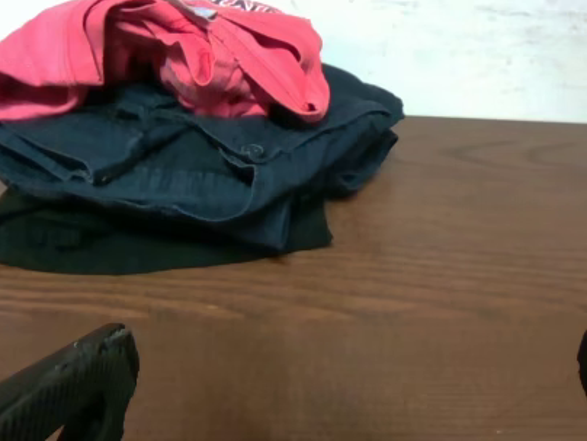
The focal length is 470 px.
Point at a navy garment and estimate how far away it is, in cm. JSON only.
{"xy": [132, 155], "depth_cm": 29.6}
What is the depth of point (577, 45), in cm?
59.6
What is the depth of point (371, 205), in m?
0.440
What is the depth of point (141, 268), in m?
0.343
